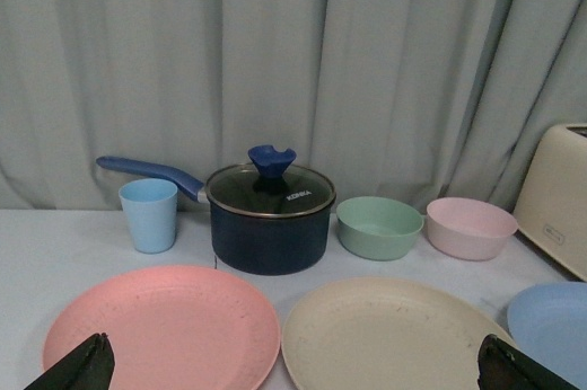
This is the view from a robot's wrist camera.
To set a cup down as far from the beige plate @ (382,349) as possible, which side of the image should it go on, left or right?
left
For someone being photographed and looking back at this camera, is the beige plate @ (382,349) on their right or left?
left
